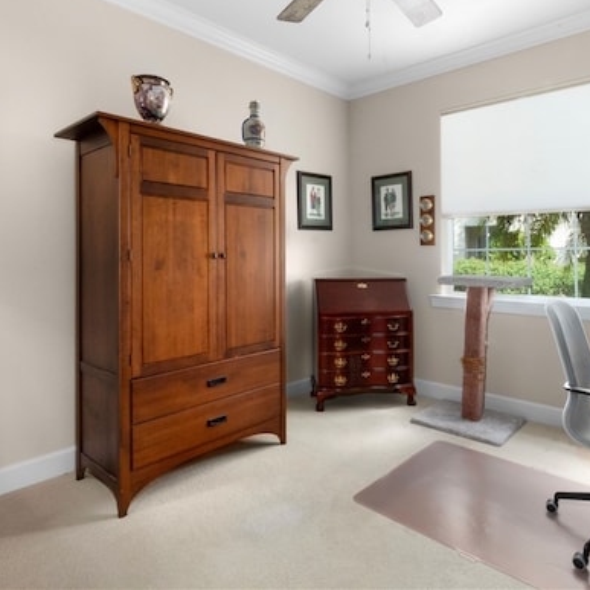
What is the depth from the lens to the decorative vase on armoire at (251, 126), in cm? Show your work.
Edge pixels: (253, 100), (253, 147)
Actual size across the view ~ 31.1 cm
Size in pixels = 147 - 100 = 47 px
Focal length ~ 440 px
Depth = focal length * actual size / size in pixels = 440 * 31.1 / 47 = 291.1 cm
